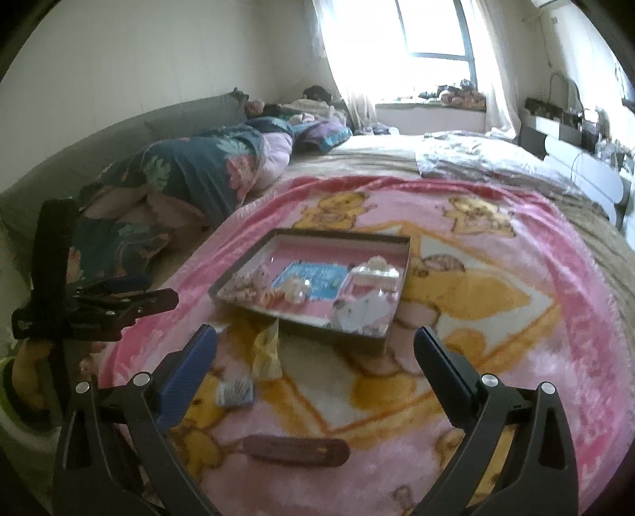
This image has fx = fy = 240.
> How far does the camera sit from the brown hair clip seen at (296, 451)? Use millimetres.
186 millimetres
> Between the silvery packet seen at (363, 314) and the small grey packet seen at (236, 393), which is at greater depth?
the silvery packet
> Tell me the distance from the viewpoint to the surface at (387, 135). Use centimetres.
151.6 centimetres
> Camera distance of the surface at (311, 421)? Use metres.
0.221 metres
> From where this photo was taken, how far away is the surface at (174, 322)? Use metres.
0.392 metres
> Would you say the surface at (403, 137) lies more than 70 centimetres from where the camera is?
yes
